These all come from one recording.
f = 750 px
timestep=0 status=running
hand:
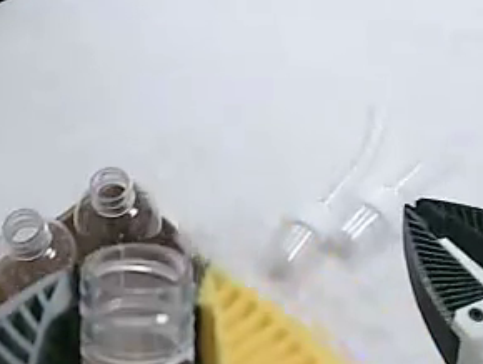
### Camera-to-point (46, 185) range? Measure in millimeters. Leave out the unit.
475

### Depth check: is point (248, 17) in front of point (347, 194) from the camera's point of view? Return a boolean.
False

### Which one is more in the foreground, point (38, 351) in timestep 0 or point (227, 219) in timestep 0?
point (38, 351) in timestep 0

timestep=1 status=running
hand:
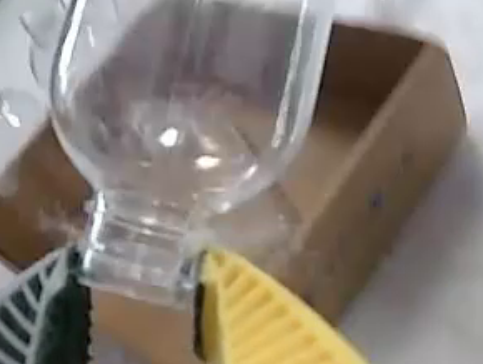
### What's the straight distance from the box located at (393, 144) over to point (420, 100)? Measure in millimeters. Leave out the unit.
20

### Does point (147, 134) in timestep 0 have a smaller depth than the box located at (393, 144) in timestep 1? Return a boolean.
False

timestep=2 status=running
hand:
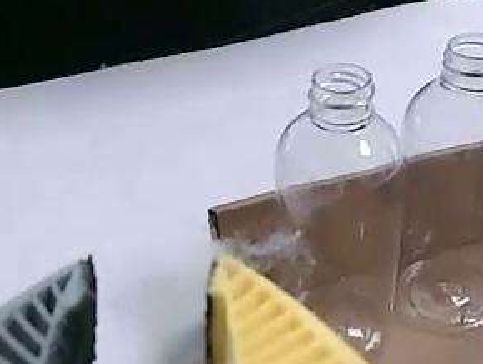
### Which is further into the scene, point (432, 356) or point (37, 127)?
point (37, 127)

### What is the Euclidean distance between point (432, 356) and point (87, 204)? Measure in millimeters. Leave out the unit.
174

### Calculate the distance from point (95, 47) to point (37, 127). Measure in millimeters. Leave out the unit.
240

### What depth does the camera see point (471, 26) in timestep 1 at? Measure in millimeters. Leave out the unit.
347

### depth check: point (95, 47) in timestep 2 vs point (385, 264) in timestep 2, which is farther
point (95, 47) in timestep 2

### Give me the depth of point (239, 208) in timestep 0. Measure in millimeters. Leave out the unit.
474

